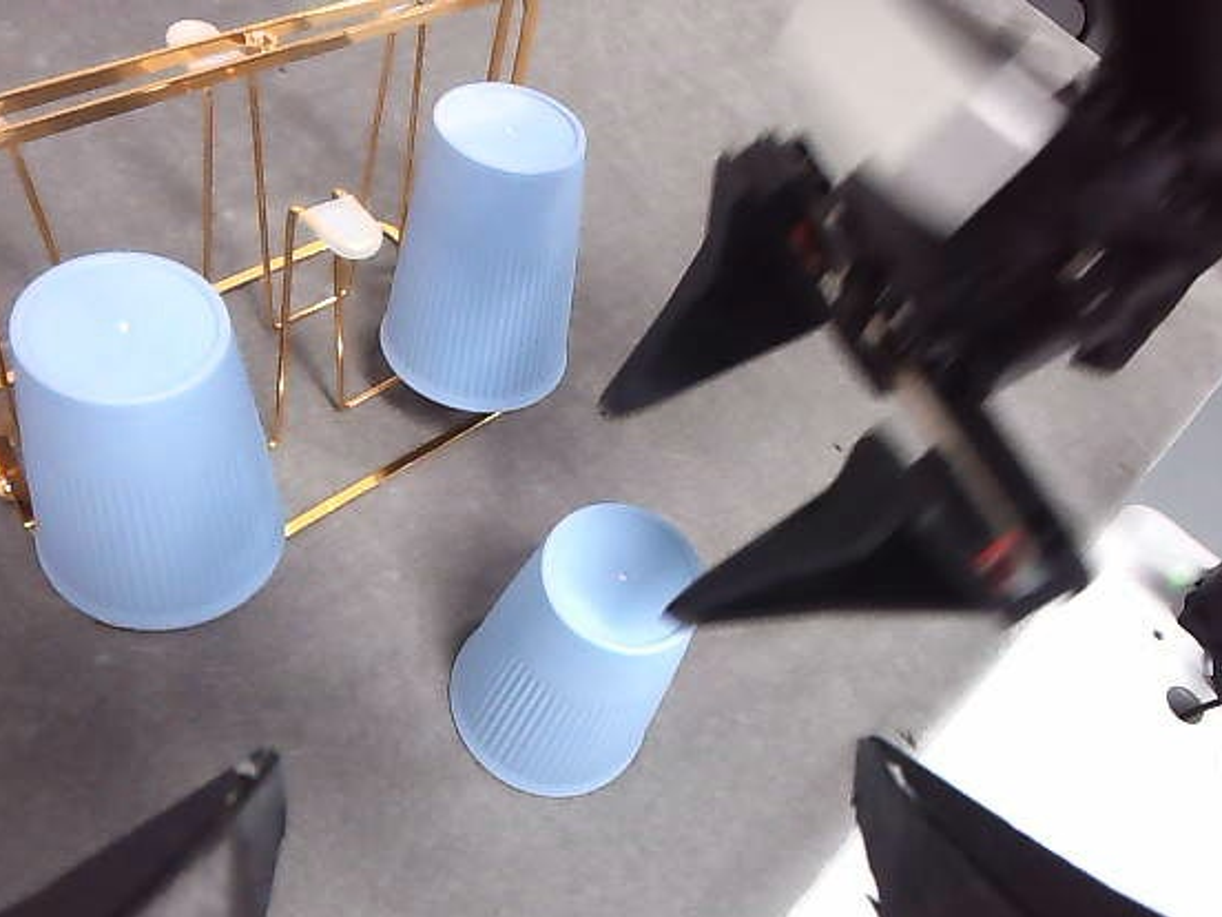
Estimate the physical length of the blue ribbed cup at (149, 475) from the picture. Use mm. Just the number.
125

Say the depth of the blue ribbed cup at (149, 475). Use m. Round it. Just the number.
0.29

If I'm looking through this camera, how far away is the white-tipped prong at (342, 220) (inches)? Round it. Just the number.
13

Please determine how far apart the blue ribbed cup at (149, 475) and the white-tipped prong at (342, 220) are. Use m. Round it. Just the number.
0.10

